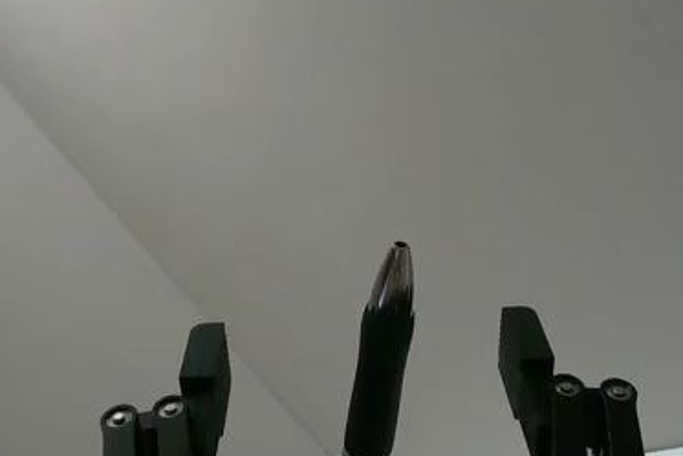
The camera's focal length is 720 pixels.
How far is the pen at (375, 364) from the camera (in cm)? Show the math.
True size: about 1.1 cm
Opposite edges: (357, 361), (406, 370)
Apparent size = sqrt((406 - 357)^2 + (370 - 361)^2) = 50 px
Depth = focal length * true size / apparent size = 720 * 1.1 / 50 = 15.8 cm
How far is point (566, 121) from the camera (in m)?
0.413
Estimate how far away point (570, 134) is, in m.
0.416
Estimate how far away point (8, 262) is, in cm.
80.7
